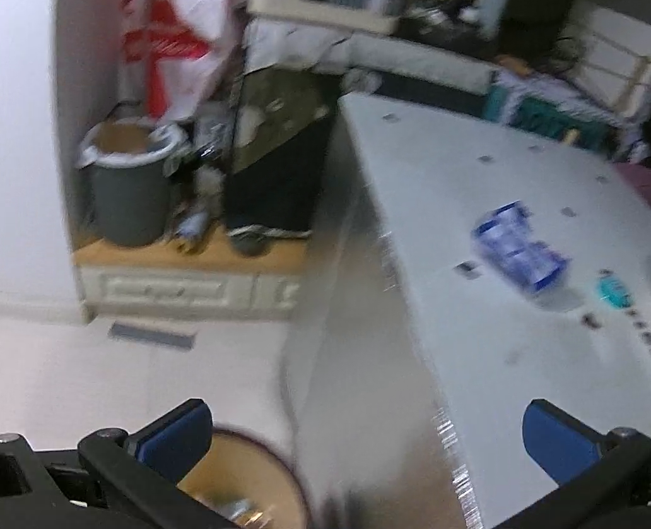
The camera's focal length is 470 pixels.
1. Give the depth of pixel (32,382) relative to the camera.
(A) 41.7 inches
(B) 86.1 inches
(A) 41.7 inches
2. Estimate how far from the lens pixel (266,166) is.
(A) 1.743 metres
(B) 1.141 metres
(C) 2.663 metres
(B) 1.141 metres
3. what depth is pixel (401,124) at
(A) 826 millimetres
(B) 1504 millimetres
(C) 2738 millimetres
(A) 826 millimetres
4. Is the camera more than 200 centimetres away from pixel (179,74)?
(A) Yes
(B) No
(B) No
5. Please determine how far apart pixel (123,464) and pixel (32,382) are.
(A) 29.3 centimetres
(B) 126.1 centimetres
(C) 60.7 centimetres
(B) 126.1 centimetres
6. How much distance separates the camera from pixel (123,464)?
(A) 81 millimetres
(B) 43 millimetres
(A) 81 millimetres
